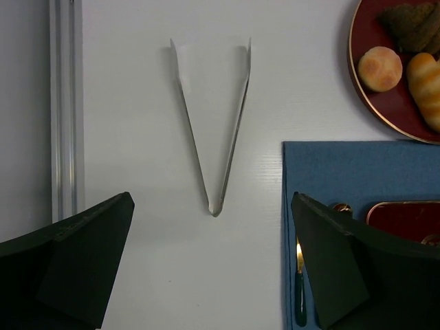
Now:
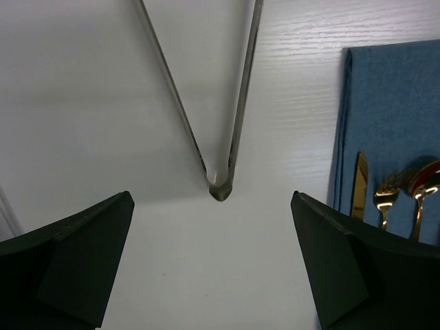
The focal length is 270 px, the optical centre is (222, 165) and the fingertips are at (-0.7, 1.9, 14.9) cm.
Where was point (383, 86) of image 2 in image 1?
[303, 161]
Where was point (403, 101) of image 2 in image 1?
[315, 169]
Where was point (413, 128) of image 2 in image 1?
[324, 185]
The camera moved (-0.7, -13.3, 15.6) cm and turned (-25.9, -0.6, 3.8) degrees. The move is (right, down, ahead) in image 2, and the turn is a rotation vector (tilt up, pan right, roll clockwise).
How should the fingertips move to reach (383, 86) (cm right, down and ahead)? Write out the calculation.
Match in image 1: (303, 161)
Lens distortion: small
With the camera's turn undone = (303, 161) rotated by (25.9, 0.6, -3.8) degrees = (312, 22)
Shift in x = 312 − 383 = -71 px
Pixels from centre = 312 − 222 = 90 px
Depth = (focal length × move right − pixels from centre × move ahead) / shift = (270 × (-0.7) − 90 × 15.6) / (-71) = (-189 − 1404) / (-71) = -1593 / (-71) = 22.4 cm
Right of the camera ≈ 13.5 cm
Down from the camera ≈ -6.6 cm
From the fingertips = (right, down, depth) − fingertips = (13.5, -6.6, 22.4) − (-0.7, 1.9, 14.9) = (14.2, -8.5, 7.5) cm
Between the fingers? no
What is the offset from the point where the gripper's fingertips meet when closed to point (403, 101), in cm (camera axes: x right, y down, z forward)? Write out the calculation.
Match in image 1: (315, 169)
Lens distortion: small
With the camera's turn undone = (315, 169) rotated by (25.9, 0.6, -3.8) degrees = (324, 31)
Shift in x = 324 − 403 = -79 px
Pixels from centre = 324 − 222 = 102 px
Depth = (focal length × move right − pixels from centre × move ahead) / shift = (270 × (-0.7) − 102 × 15.6) / (-79) = (-189 − 1591.2) / (-79) = -1780.2 / (-79) = 22.5 cm
Right of the camera = (x − centre x) × depth / focal length = (403 − 222) × 22.5 / 270 = 15.1 cm
Down from the camera = (y − centre y) × depth / focal length = (101 − 165) × 22.5 / 270 = -5.3 cm
From the fingertips = (right, down, depth) − fingertips = (15.1, -5.3, 22.5) − (-0.7, 1.9, 14.9) = (15.8, -7.2, 7.6) cm
Between the fingers? no
